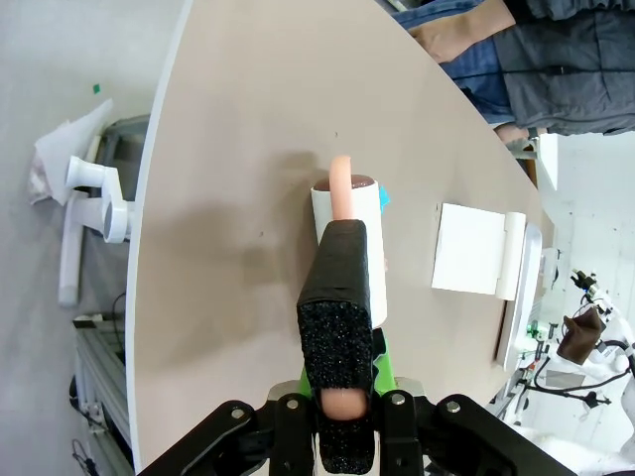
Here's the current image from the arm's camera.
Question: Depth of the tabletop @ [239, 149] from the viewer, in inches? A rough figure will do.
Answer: 8 in

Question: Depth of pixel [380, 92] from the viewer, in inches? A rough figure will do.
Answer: 12 in

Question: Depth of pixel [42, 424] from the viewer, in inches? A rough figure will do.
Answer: 29 in

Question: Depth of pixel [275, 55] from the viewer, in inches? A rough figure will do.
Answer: 8 in

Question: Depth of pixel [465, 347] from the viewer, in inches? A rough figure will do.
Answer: 22 in

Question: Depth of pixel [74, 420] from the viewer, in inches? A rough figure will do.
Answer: 32 in

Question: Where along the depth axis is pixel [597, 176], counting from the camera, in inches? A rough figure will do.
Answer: 115 in

